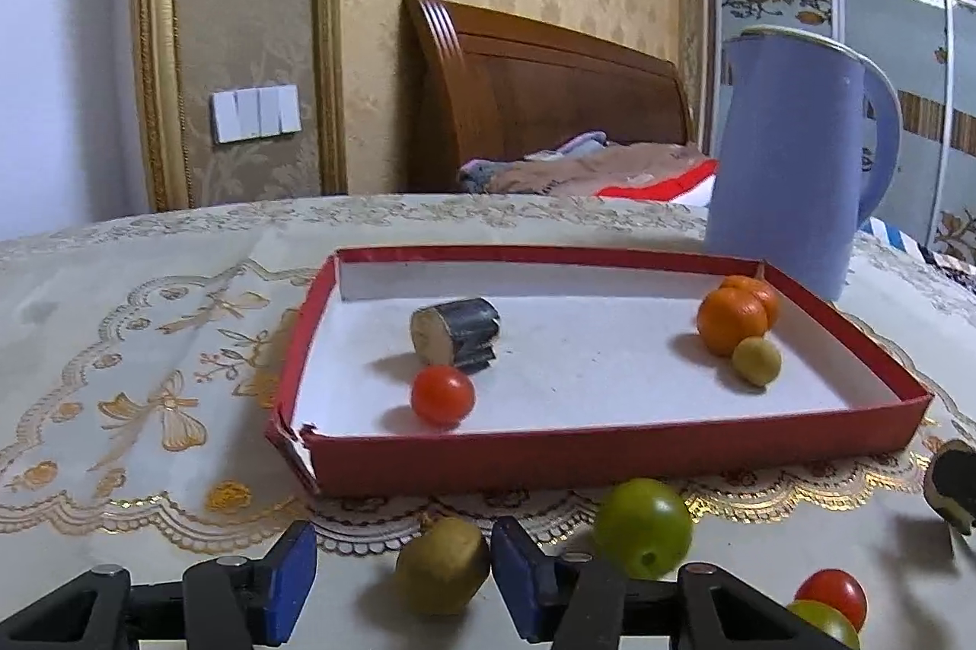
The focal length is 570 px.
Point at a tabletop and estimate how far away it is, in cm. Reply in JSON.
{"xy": [27, 499], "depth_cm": 20.8}
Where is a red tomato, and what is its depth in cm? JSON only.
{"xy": [834, 594], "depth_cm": 13.6}
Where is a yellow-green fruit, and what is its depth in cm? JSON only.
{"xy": [443, 563], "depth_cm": 14.7}
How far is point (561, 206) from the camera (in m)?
0.61
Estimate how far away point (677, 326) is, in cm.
33.4
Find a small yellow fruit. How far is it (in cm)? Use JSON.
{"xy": [756, 361], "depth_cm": 26.5}
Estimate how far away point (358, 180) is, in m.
1.17
